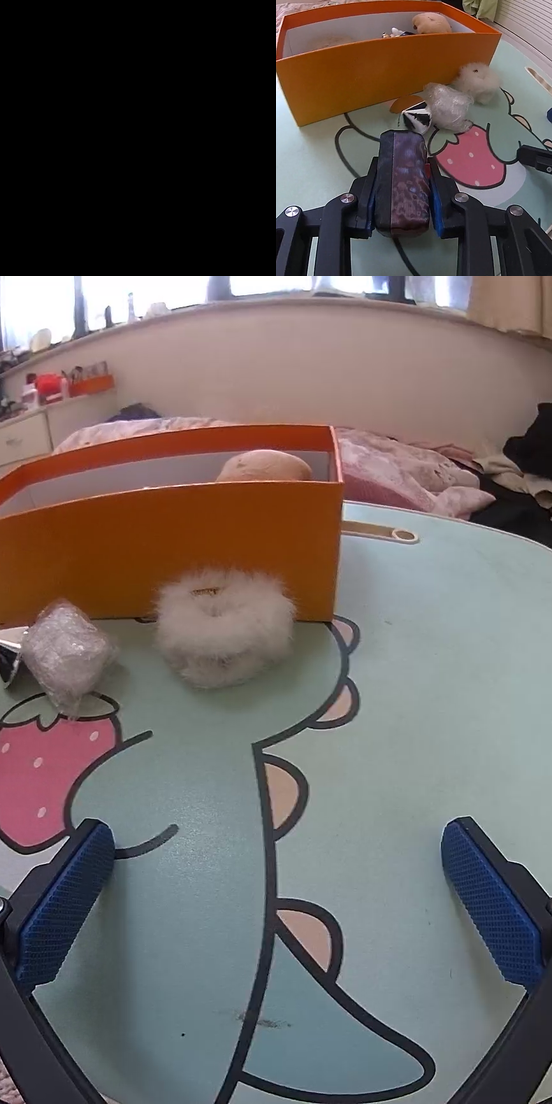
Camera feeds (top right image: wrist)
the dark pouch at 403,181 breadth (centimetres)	2.8
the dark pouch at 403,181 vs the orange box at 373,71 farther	orange box
